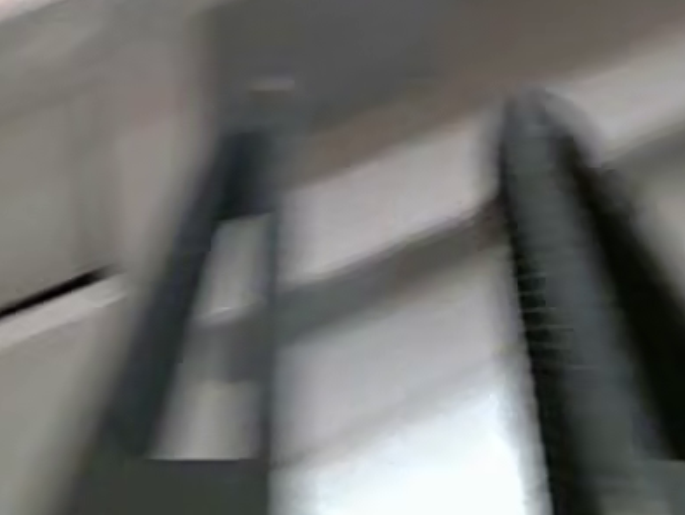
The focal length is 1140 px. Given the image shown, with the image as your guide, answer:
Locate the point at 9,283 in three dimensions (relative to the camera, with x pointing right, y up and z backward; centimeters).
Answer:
(-16.7, -1.2, -56.5)

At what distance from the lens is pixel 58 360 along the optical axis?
0.646 meters

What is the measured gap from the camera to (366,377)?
47.83 inches

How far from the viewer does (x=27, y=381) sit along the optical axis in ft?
2.127

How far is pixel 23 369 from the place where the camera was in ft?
2.090

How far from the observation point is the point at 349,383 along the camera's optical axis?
3.974 feet

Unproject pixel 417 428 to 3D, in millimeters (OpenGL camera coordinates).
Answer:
(76, -174, -1195)

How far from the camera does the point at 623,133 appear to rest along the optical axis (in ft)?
2.896

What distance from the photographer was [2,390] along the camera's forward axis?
641 mm

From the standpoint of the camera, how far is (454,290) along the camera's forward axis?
1.268 m

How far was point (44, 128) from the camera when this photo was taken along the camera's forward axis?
47.1cm
